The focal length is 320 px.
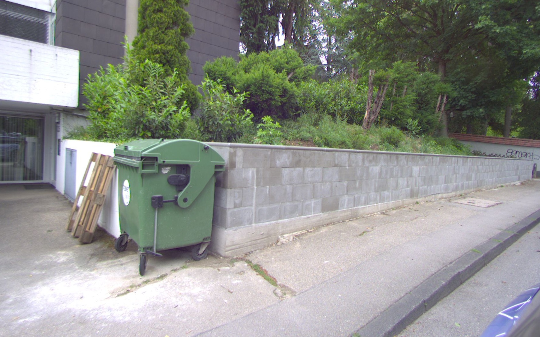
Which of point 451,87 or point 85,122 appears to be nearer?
point 85,122

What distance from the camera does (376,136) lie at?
34.7 feet

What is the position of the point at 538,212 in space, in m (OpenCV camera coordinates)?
(6.41, 1.00, 7.96)

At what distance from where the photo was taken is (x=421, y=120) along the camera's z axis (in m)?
14.2

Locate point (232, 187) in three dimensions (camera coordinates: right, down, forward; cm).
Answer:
(-48, 24, 406)

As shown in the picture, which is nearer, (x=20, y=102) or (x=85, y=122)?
(x=20, y=102)

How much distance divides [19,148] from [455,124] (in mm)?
24804

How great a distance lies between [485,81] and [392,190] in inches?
560

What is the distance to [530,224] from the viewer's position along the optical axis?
6685 mm

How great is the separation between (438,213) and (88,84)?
827cm

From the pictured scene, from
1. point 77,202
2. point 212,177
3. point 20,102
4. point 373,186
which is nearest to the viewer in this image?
point 212,177

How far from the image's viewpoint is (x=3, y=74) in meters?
6.44

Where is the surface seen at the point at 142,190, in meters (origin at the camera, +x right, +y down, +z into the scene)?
(-1.35, 0.23, 3.30)

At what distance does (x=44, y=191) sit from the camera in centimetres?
767

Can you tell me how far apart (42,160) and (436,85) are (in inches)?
662

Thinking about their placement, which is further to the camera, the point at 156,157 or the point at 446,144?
the point at 446,144

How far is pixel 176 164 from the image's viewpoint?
3.51 m

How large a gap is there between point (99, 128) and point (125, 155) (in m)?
3.99

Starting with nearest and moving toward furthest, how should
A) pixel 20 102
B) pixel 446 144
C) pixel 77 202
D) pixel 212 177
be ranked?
pixel 212 177
pixel 77 202
pixel 20 102
pixel 446 144

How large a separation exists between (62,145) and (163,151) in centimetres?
592

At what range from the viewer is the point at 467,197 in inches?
375

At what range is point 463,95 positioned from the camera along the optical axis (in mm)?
17824

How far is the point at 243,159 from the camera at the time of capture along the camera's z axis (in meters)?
4.14
